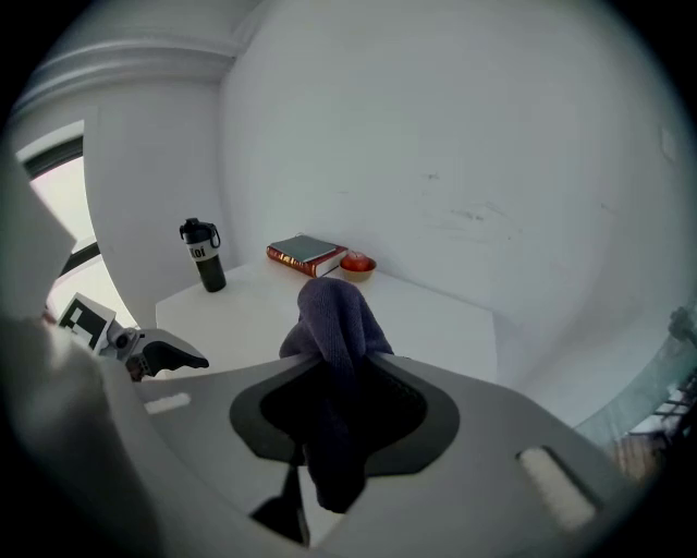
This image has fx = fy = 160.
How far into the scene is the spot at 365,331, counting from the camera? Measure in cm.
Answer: 11.3 centimeters
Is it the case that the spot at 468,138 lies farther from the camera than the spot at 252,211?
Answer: No
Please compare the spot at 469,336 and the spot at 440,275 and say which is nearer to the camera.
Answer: The spot at 469,336
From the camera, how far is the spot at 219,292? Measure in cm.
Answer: 42.4 centimeters
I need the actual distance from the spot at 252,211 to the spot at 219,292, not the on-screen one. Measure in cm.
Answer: 71.5 centimeters
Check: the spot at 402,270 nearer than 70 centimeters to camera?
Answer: Yes
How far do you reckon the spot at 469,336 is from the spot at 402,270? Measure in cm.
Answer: 27.6 centimeters
